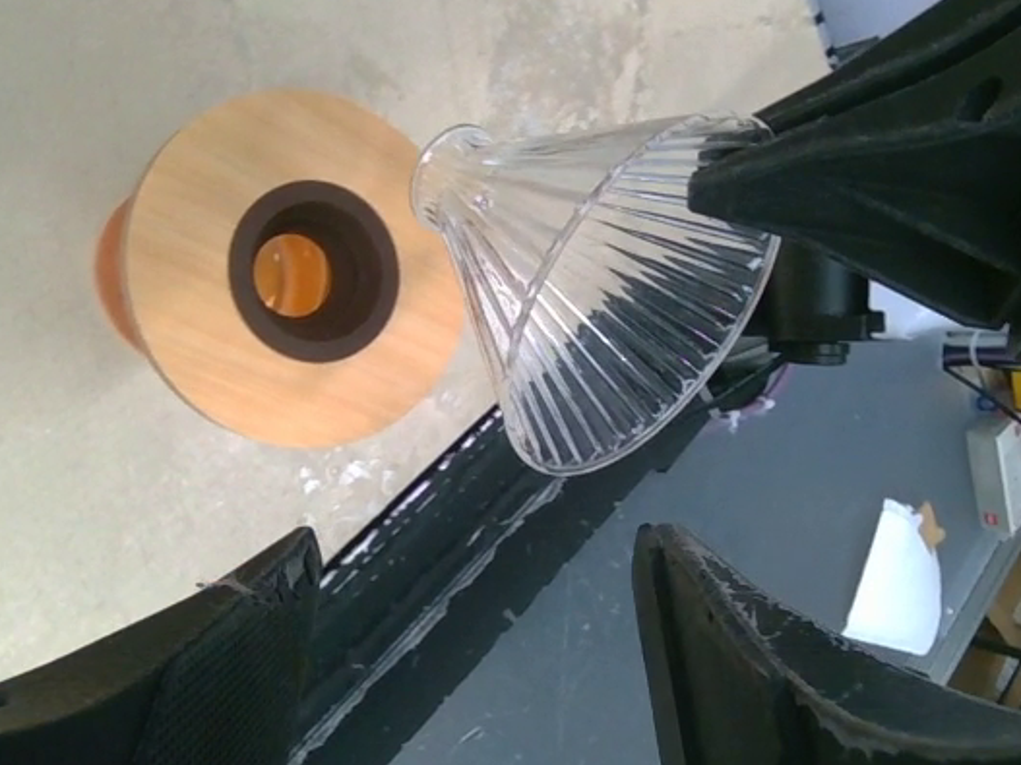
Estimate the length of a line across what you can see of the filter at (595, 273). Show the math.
Real size ~ 8.1 cm
Edge pixels: (590, 132), (604, 463)
Apparent size = sqrt((604 - 590)**2 + (463 - 132)**2) = 331 px
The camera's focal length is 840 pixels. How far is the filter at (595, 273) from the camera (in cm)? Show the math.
Depth = focal length * real size / apparent size = 840 * 8.1 / 331 = 20.6 cm
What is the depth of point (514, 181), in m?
0.202
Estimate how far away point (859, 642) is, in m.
0.750
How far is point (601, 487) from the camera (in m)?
0.549
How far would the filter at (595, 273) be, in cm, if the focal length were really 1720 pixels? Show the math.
Depth = focal length * real size / apparent size = 1720 * 8.1 / 331 = 42.1 cm
